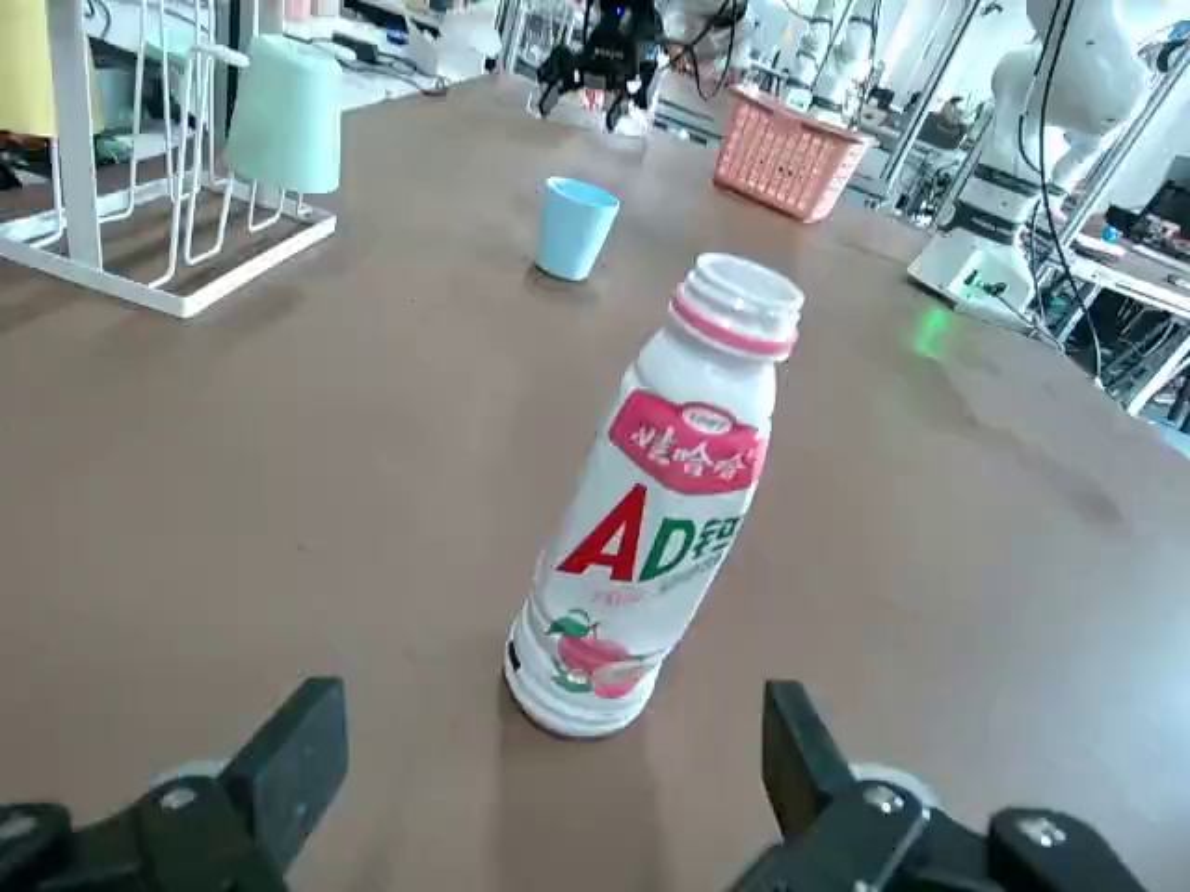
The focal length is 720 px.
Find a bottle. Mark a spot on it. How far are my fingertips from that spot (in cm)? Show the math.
Where the fingertips would meet: pixel (560, 690), depth ≈ 15.6 cm
Bottle: pixel (629, 565), depth ≈ 25.2 cm
Forward = object depth - fingertip depth = 25.2 - 15.6 = 9.6 cm
Right of the fingertips ≈ 1.9 cm
Down from the fingertips ≈ -1.2 cm
Total distance = sqrt(forward^2 + right^2 + down^2) = sqrt(9.6^2 + 1.9^2 + (-1.2)^2) = 9.9 cm
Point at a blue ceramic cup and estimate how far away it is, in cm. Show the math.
Location: (581, 212)
Opposite edges: (571, 280), (583, 182)
Apparent size = sqrt((583 - 571)^2 + (280 - 182)^2) = 99 px
Physical size ≈ 10.4 cm
Depth = focal length * physical size / apparent size = 720 * 10.4 / 99 = 75.6 cm
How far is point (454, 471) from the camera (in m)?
0.423
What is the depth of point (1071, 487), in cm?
69.8
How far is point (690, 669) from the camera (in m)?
0.352
